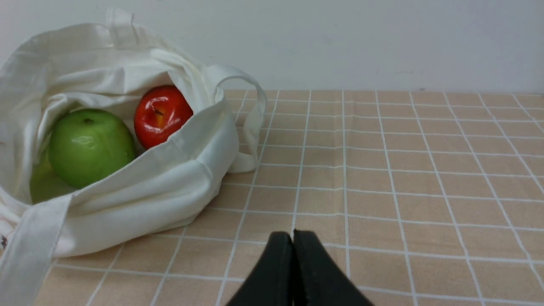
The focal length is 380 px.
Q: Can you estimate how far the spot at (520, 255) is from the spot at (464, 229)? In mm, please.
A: Approximately 47 millimetres.
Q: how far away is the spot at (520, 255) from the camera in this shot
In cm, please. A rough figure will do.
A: Maybe 33 centimetres.
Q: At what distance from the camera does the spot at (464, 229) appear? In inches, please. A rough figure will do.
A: Looks like 14 inches.
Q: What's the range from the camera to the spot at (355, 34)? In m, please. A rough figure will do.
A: About 0.54 metres.
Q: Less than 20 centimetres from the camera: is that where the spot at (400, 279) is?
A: no
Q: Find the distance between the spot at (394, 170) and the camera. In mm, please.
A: Approximately 420 millimetres.
